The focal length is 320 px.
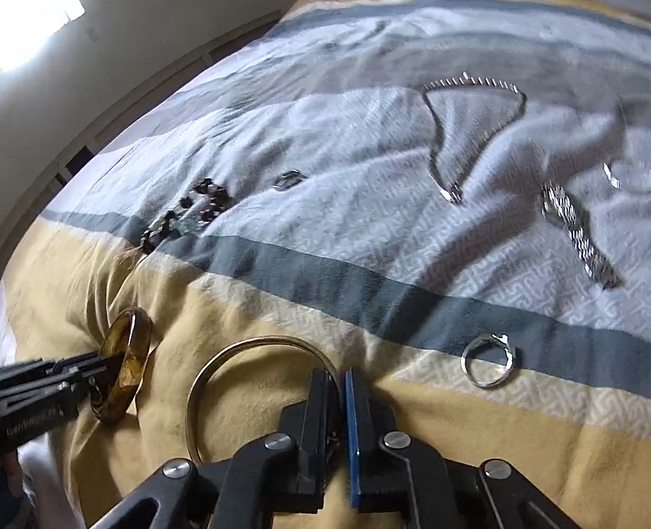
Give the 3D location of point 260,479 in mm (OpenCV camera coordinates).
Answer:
(-15, 47, 59)

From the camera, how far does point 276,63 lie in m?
0.498

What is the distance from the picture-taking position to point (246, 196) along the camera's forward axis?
215 mm

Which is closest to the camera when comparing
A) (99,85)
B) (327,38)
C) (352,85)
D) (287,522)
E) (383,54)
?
(287,522)

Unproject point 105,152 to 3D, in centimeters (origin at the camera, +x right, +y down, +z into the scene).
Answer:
(-52.4, -27.9, 61.3)

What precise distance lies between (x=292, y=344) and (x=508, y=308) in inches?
3.38

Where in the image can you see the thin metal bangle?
(245,352)

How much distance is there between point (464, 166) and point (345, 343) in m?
0.117

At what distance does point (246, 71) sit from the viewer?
1.828ft

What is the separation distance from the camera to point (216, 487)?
59mm

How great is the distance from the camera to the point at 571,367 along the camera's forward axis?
84mm

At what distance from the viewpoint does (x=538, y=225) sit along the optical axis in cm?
12.8

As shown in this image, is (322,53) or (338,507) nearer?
(338,507)

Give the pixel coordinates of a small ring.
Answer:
[487, 365]

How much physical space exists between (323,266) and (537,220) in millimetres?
105

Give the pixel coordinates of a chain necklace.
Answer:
(477,125)

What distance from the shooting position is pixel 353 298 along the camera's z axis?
0.430 ft

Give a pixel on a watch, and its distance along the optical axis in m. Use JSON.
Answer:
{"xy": [574, 231], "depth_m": 0.119}

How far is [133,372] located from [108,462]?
0.052 metres

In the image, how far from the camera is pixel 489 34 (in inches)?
12.91

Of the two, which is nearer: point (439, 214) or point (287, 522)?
point (287, 522)
